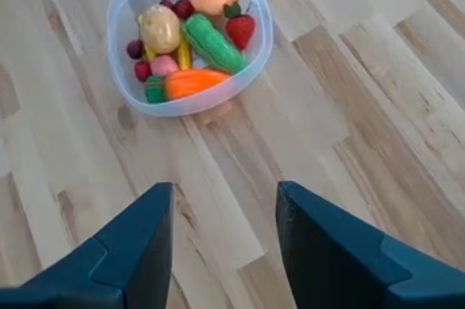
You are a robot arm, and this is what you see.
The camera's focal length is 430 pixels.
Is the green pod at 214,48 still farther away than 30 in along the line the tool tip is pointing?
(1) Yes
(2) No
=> 2
